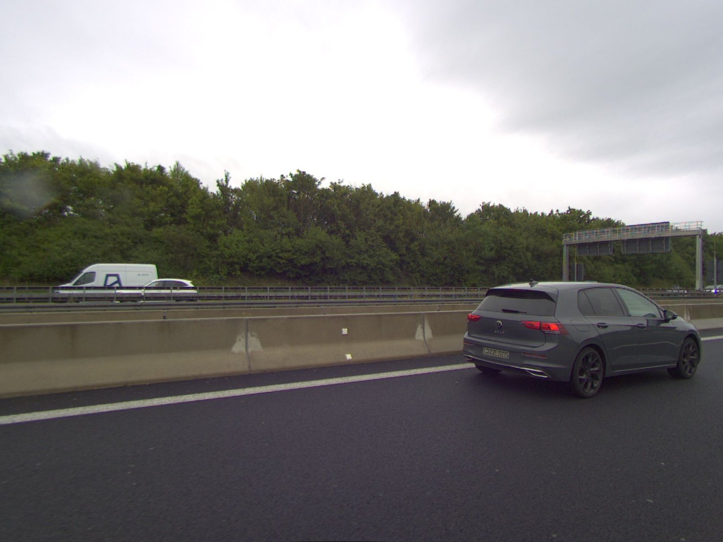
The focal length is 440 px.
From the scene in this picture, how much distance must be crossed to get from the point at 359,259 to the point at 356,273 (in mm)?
1638

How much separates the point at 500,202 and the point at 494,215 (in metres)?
2.38

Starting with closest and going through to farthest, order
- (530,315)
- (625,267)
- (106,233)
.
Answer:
(530,315) < (106,233) < (625,267)

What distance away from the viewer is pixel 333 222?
53444 mm

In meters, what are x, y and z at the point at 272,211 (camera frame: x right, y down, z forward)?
(-9.37, -6.02, 46.20)

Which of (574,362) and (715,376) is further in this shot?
(715,376)

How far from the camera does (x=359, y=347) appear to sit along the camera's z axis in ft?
25.3

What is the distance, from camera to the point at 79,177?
42693 mm

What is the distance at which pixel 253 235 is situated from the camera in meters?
43.9

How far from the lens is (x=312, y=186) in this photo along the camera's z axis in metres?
50.9

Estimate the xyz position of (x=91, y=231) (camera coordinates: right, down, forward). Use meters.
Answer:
(-23.64, -3.38, 37.93)

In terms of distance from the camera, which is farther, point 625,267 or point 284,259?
point 625,267

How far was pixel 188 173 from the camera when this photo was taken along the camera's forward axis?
183 ft

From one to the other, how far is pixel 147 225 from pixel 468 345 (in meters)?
45.0

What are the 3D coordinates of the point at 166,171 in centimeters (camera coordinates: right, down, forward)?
(-2110, -1027, 4712)

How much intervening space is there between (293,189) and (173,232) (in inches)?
696

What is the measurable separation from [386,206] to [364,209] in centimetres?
418

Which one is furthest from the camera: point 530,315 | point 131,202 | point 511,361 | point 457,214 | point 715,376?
point 457,214

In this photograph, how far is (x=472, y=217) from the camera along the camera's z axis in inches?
2416

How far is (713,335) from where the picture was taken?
12.2m

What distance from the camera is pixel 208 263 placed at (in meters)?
43.0

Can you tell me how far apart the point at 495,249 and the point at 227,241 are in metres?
38.2
